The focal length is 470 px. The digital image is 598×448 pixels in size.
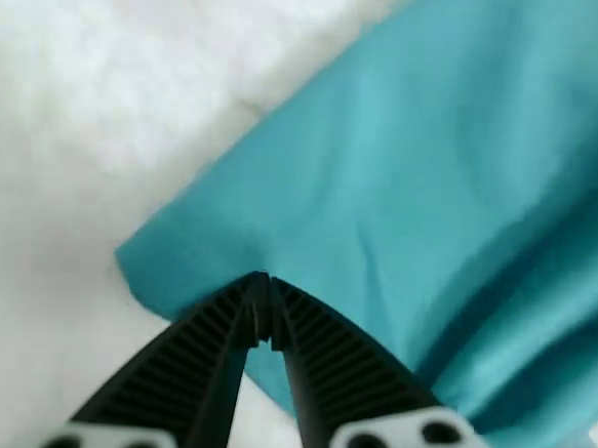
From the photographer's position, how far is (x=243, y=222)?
129mm

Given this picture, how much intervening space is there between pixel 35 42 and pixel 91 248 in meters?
0.06

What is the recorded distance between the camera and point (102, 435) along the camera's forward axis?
2.87 inches

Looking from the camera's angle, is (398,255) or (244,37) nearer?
(244,37)

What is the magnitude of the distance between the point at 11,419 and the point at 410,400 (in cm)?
15.1

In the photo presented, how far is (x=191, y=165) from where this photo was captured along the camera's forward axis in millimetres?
124

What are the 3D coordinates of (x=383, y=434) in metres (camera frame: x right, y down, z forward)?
(0.013, 0.033, 0.076)

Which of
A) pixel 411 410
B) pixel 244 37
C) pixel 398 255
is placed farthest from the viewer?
pixel 398 255

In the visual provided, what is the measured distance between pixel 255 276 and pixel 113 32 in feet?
0.23

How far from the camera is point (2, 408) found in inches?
6.44

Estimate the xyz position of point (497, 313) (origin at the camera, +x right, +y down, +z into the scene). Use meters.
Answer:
(0.064, 0.029, 0.154)

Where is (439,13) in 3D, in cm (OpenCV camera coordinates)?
(3.3, -5.0, 11.1)

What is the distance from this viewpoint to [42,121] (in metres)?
0.12

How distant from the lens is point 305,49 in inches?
4.41

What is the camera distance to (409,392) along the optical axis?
0.292ft

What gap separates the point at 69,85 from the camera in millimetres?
113

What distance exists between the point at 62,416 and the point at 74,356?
28mm

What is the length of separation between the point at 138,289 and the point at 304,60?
0.08m

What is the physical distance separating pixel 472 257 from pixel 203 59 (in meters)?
0.10

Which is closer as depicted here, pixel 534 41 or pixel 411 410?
pixel 411 410

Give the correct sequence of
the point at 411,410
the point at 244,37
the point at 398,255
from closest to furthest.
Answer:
1. the point at 411,410
2. the point at 244,37
3. the point at 398,255

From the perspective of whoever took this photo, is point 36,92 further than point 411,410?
Yes

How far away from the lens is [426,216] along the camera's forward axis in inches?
5.36
